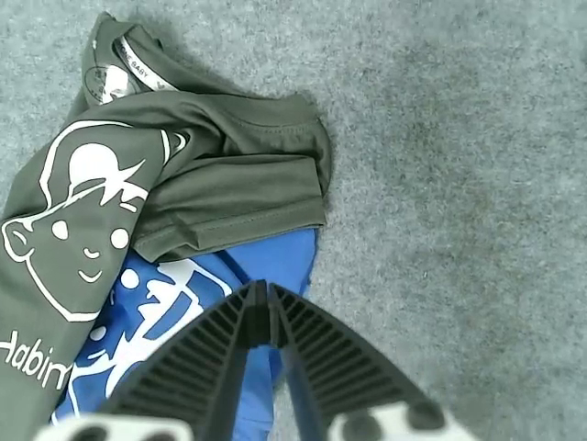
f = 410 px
What's the length of the vector from the olive shirt at pixel (x=228, y=175) to the blue shirt at pixel (x=284, y=263) (cm)? Answer in a sentence. -> The actual distance between the olive shirt at pixel (x=228, y=175) and the blue shirt at pixel (x=284, y=263) is close to 6.3 cm.
I'd like to know the distance between pixel (x=53, y=342) and pixel (x=115, y=367). I need it in cm. Answer in a sentence. -> In the real scene, pixel (x=53, y=342) and pixel (x=115, y=367) are separated by 5.0 cm, point to point.
Estimate how far pixel (x=38, y=192) lies from pixel (x=89, y=180) in the physical scene. I need it in cm. Answer in a sentence. -> The real-world distance between pixel (x=89, y=180) and pixel (x=38, y=192) is approximately 3.9 cm.
The blue shirt at pixel (x=284, y=263) vs pixel (x=115, y=367), which is nearer the lens? Answer in a sentence. -> Looking at the blue shirt at pixel (x=284, y=263) and pixel (x=115, y=367), what sits nearer the lens is pixel (x=115, y=367).
How far does the camera sit from the olive shirt at pixel (x=228, y=175) (cm)? Answer in a sentence. -> The picture puts the olive shirt at pixel (x=228, y=175) at a depth of 24.7 cm.
Along the viewing direction, how far away is pixel (x=250, y=88) (cm)? Answer in a sentence. -> In this image, the depth of pixel (x=250, y=88) is roughly 27.7 cm.
Estimate the camera's range to pixel (x=49, y=30). I need it in cm. Tell me briefly. -> Along the camera's viewing axis, pixel (x=49, y=30) is 28.8 cm out.
In this picture, how far from the camera is pixel (x=53, y=342) (cm)? Tell me briefly. -> Pixel (x=53, y=342) has a depth from the camera of 23.3 cm.
